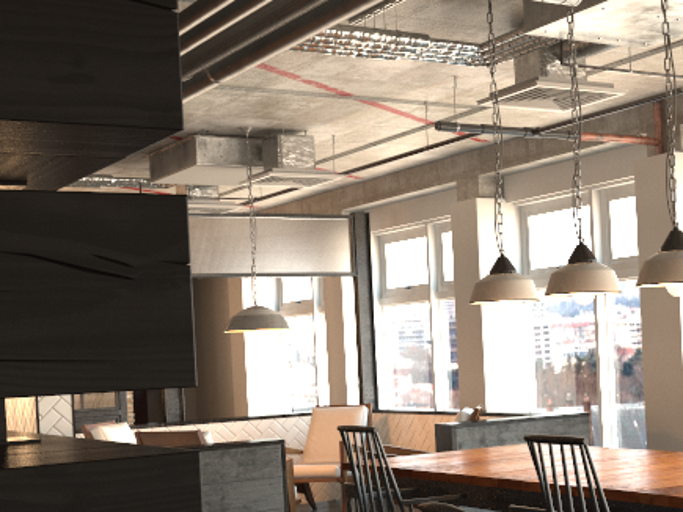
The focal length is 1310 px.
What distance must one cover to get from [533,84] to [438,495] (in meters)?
2.35

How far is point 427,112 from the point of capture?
32.4 feet

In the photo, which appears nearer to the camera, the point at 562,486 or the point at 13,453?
the point at 13,453

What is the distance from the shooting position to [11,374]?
1.93 m

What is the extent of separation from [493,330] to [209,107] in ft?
11.4

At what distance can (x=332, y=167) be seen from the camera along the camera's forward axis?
12629 mm

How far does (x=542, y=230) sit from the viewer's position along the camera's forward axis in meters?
11.6

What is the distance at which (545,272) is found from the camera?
11.5 m

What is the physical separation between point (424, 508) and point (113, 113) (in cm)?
352

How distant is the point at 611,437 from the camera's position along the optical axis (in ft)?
34.9

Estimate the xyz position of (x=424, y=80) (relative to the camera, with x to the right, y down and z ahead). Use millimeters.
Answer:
(564, -1141, 8736)

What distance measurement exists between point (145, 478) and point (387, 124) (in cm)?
851

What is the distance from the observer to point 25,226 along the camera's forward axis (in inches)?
77.2

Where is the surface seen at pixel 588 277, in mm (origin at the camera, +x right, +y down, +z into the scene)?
(1079, 87, 5663)

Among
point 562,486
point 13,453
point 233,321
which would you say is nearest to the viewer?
point 13,453

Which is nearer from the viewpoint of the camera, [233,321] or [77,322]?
[77,322]

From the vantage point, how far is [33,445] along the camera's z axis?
2471mm

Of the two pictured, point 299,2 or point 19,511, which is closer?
point 19,511

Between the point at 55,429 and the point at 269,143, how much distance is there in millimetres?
2884

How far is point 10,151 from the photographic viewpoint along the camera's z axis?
224 centimetres

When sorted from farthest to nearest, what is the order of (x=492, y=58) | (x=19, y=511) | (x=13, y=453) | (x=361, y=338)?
(x=361, y=338)
(x=492, y=58)
(x=13, y=453)
(x=19, y=511)

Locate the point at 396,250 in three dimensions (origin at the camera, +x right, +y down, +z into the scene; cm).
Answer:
(61, -5, 1413)

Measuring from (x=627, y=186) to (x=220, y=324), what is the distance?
349 inches
